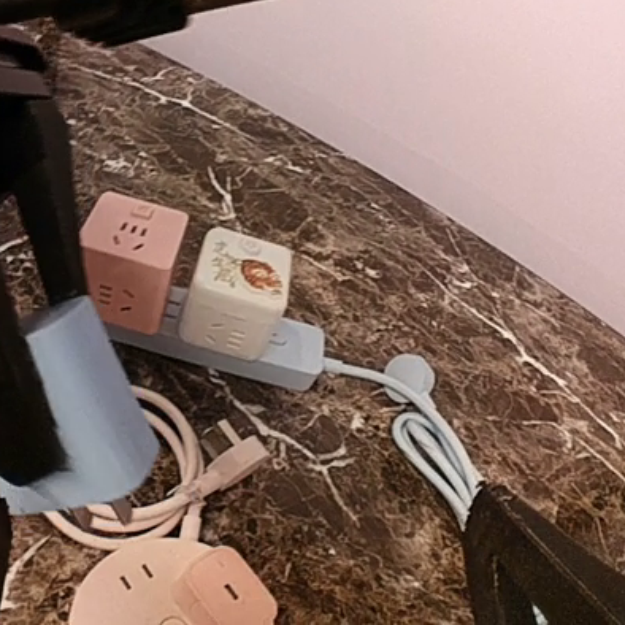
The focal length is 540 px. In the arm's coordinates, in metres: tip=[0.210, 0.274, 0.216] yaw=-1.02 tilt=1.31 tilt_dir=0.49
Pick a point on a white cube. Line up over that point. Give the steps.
White cube: pixel (240, 291)
Going straight down, the gripper lands: below the image
Offset right in the image ≈ 0.031 m
Offset up in the image ≈ 0.182 m
Image right, in the arm's axes = (cos(yaw), sin(yaw)) = (cos(-1.02), sin(-1.02)) = (0.523, -0.852)
Image up, in the arm's axes = (-sin(yaw), cos(yaw)) = (0.852, 0.523)
Move = offset right * image right + offset up * image up = 0.031 * (0.523, -0.852) + 0.182 * (0.852, 0.523) = (0.171, 0.069) m
New position = tip + move = (0.210, 0.274) + (0.171, 0.069) = (0.381, 0.343) m
Distance to move = sqrt(0.171^2 + 0.069^2) = 0.184 m
Already lined up (within 0.02 m)? 0.184 >= 0.02, so no
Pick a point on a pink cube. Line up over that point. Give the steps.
Pink cube: pixel (130, 237)
Going straight down, the gripper lands: below the image
Offset right in the image ≈ -0.037 m
Offset up in the image ≈ 0.209 m
Image right, in the arm's axes = (cos(yaw), sin(yaw)) = (cos(-1.02), sin(-1.02)) = (0.523, -0.852)
Image up, in the arm's axes = (-sin(yaw), cos(yaw)) = (0.852, 0.523)
Move = offset right * image right + offset up * image up = -0.037 * (0.523, -0.852) + 0.209 * (0.852, 0.523) = (0.159, 0.141) m
New position = tip + move = (0.210, 0.274) + (0.159, 0.141) = (0.369, 0.415) m
Distance to move = sqrt(0.159^2 + 0.141^2) = 0.213 m
Already lined up (within 0.02 m)? 0.213 >= 0.02, so no
